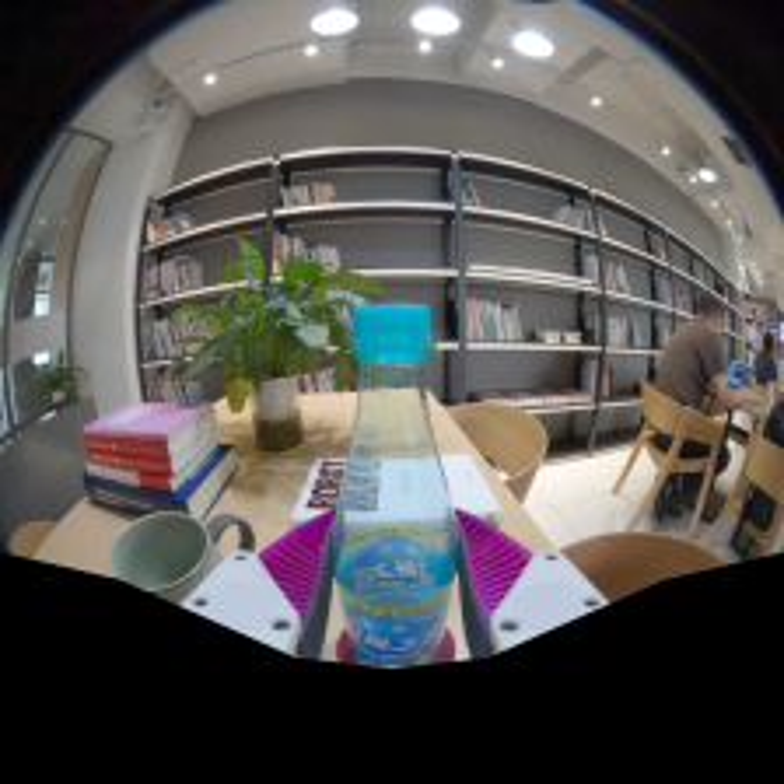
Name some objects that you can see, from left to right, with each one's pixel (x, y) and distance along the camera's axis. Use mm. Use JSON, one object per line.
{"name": "pink book", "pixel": [138, 421], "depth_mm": 302}
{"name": "green potted plant", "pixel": [264, 334], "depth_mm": 395}
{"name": "white book", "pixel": [330, 257], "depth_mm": 1683}
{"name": "white book", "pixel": [467, 488], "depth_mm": 367}
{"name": "wooden chair", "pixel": [516, 442], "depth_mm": 723}
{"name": "black metal bookshelf", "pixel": [624, 253], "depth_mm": 1780}

